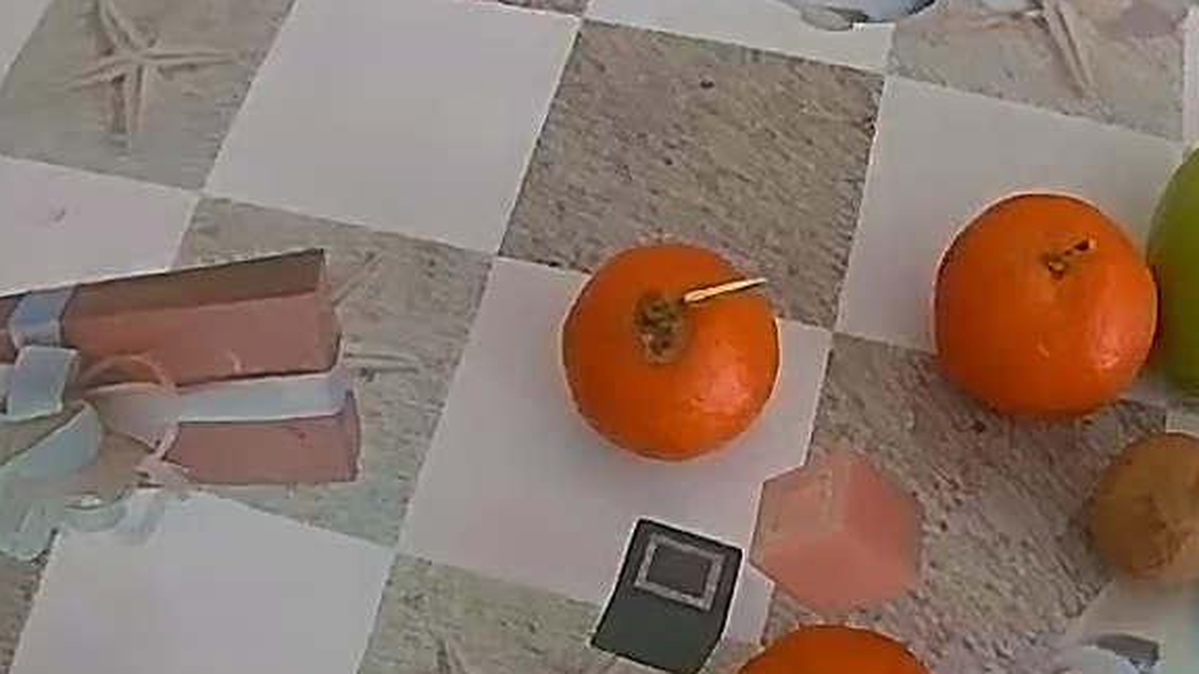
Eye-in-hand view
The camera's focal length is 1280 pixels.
> Is the orange near (1041, 295) less or more of a hazard to an arm working on the left side of the view than to one on the right?
less
> Which direction should a lid resting on the tangerine near (672, 370) be shifted in the image to cover the orange near (1041, 295) instead, left or right?
right
